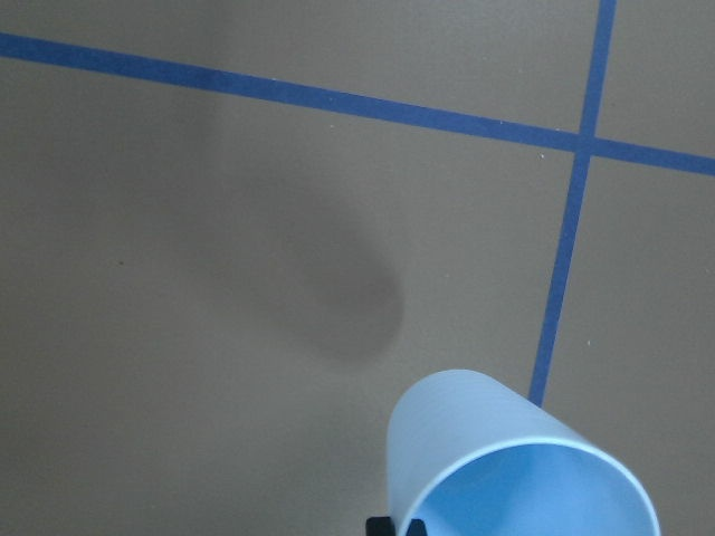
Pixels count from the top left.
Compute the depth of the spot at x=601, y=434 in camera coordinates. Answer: approx. 12.6 in
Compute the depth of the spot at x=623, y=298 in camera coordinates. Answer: approx. 12.1 in
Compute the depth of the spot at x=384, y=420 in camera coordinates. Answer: approx. 11.4 in
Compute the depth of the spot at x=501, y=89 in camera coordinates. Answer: approx. 10.7 in
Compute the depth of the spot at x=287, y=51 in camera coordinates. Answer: approx. 9.8 in
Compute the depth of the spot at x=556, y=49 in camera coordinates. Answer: approx. 10.8 in
